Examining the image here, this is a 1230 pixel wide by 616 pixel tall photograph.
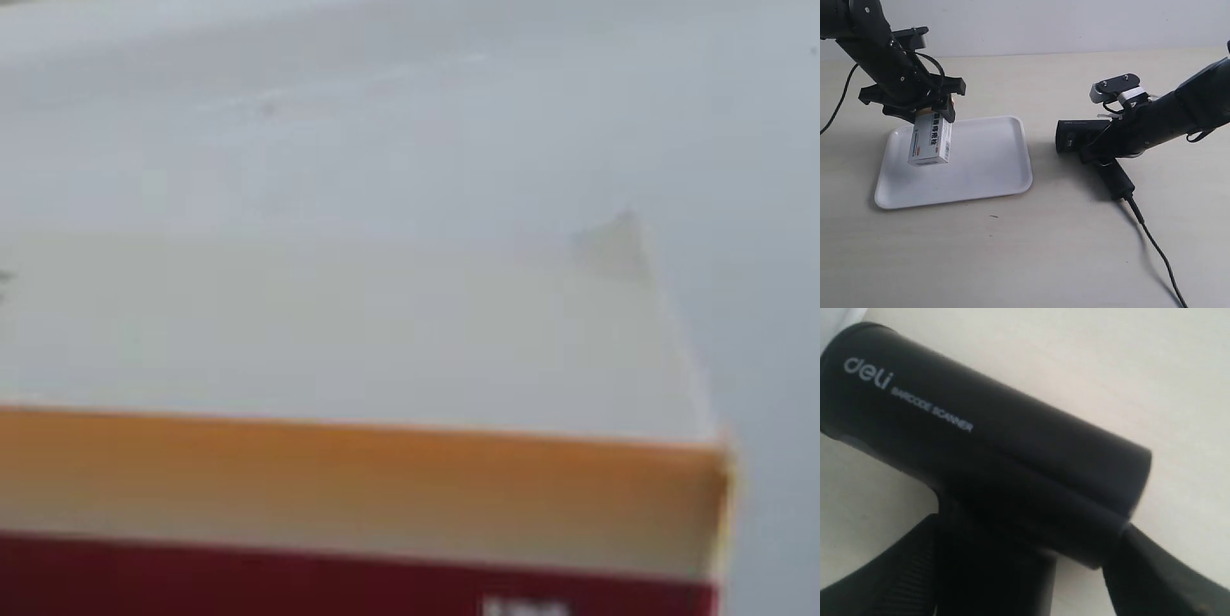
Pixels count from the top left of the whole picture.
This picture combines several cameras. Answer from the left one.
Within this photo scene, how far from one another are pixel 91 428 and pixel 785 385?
0.153 m

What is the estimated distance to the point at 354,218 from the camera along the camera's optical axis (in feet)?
0.649

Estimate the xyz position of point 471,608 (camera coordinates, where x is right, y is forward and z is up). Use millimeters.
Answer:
(3, 85, -16)

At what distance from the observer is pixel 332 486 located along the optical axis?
0.081 meters

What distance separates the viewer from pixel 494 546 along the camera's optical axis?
3.27 inches

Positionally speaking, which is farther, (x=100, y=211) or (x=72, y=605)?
(x=100, y=211)

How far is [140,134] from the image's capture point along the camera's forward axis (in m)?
0.189

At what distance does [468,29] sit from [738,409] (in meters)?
0.064

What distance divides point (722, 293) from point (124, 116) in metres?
0.084

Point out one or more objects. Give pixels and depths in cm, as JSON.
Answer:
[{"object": "box", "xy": [217, 555], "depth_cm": 8.3}]

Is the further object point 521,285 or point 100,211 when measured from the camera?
point 100,211

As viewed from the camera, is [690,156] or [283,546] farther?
[690,156]

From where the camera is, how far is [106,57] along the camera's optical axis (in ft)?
0.606

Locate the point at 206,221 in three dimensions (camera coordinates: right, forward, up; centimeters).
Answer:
(-2.6, 19.2, 1.1)

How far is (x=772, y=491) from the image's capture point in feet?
0.713

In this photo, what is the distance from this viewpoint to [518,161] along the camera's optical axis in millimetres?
204

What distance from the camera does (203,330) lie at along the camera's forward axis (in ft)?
0.293
